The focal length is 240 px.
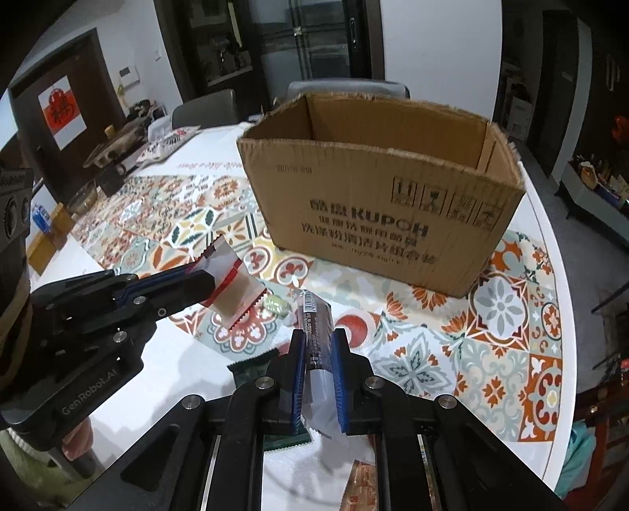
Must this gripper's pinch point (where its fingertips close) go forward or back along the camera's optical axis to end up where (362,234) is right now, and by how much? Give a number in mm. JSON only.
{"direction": "forward", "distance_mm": 83}

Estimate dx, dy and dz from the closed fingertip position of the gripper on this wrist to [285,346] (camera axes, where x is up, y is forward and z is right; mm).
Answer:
(-37, 98, -33)

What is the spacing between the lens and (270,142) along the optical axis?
6.55 inches

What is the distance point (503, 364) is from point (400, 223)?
0.593ft

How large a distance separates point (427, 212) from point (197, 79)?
221.9cm

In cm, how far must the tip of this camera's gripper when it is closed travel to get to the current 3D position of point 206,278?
7.4

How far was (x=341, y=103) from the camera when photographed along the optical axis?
0.792ft

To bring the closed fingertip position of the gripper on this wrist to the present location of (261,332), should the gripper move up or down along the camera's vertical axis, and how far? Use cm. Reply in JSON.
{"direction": "down", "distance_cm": 2.7}

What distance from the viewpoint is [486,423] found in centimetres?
15.1

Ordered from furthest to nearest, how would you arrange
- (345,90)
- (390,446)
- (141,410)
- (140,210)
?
(345,90) > (140,210) > (141,410) > (390,446)

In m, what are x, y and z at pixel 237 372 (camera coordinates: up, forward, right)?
(-0.095, 0.203, -0.075)

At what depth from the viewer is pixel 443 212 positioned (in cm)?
15.4

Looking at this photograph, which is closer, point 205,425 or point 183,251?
point 205,425

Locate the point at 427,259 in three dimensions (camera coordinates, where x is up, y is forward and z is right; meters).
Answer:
(0.010, 0.202, 0.098)

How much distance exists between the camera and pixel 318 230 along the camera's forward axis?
0.773 feet

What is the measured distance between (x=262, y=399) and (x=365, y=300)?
190mm

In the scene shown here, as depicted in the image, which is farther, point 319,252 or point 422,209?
point 319,252

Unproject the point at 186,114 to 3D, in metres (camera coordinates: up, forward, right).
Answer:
(0.652, 0.744, -0.550)

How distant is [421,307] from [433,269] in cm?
4.5

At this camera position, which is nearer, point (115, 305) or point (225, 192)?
point (115, 305)

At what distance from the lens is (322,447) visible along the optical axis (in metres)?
0.167

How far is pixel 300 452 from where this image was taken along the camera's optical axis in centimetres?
16.6

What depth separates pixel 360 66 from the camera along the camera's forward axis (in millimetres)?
958

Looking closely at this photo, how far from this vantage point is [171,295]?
0.111m

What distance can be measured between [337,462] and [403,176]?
229 millimetres

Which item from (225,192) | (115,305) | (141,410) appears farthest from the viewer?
(225,192)

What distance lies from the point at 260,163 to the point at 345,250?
4.66 inches
